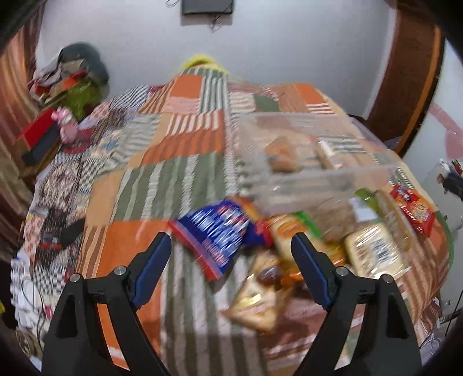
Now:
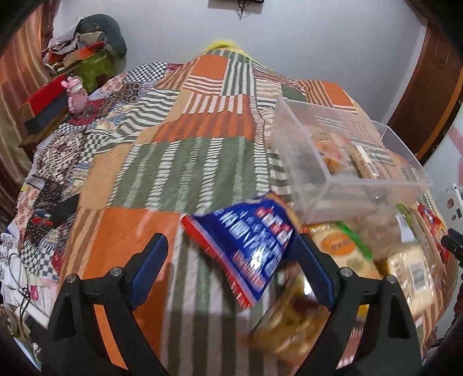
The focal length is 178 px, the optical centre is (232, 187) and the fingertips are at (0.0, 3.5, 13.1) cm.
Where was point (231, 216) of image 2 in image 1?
[199, 216]
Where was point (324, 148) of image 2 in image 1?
[281, 152]
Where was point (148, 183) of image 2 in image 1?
[141, 200]
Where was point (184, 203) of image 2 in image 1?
[169, 212]
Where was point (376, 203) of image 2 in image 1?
[340, 190]
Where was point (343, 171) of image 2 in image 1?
[305, 167]
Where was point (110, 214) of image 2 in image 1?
[113, 228]
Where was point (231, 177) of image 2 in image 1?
[205, 187]
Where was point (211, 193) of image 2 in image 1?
[189, 201]
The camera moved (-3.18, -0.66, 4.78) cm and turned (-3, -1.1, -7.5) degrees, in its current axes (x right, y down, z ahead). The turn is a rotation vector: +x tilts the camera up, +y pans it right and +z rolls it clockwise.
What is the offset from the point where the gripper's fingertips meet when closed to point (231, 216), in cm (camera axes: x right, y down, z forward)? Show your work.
In image 1: (199, 216)
Lens distortion: small
Without the rotation = (199, 216) rotated by (3, 1.1, 7.5) degrees = (200, 202)
Disparity in x = 200 − 231 = -31 px
Pixels from centre = 200 − 232 = -32 px
Depth = (focal length × move right − pixels from centre × move ahead) ÷ disparity = (178 × (-3.18) − (-32) × 4.78) ÷ (-31) = (-566.04 − (-152.96)) ÷ (-31) = -413.08 ÷ (-31) = 13.3 cm
Right of the camera = (x − centre x) × depth ÷ focal length = (231 − 232) × 13.3 ÷ 178 = -0.1 cm
Down from the camera = (y − centre y) × depth ÷ focal length = (216 − 187) × 13.3 ÷ 178 = 2.2 cm
Offset = (right, down, depth) − fingertips = (-0.1, 2.2, 13.3) − (0.0, 3.5, 13.1) = (-0.1, -1.3, 0.2) cm
Is that point where the fingertips would close? maybe
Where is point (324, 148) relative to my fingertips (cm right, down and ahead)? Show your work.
In image 1: (281, 152)
Lens distortion: too large to triangulate
Estimated depth ≈ 19.4 cm
Right of the camera ≈ 11.3 cm
Down from the camera ≈ -4.8 cm
Offset = (right, down, depth) − fingertips = (11.3, -4.8, 19.4) − (0.0, 3.5, 13.1) = (11.3, -8.3, 6.3) cm
Is that point where the fingertips would close? no
